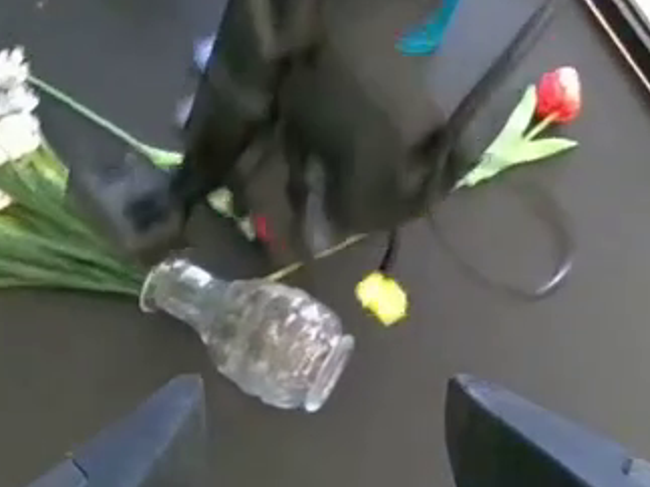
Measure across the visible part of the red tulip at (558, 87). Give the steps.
True span ≈ 4.1 cm
Edges: (558, 69), (558, 121)
Apparent span = 121 - 69 = 52 px
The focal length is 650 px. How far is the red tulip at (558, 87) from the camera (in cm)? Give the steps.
Depth = focal length × true span / apparent span = 650 × 4.1 / 52 = 51.2 cm
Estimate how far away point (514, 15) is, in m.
0.569
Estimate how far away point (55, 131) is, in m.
0.504
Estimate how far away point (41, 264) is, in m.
0.464
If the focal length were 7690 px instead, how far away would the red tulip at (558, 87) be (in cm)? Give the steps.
Depth = focal length × true span / apparent span = 7690 × 4.1 / 52 = 606.3 cm
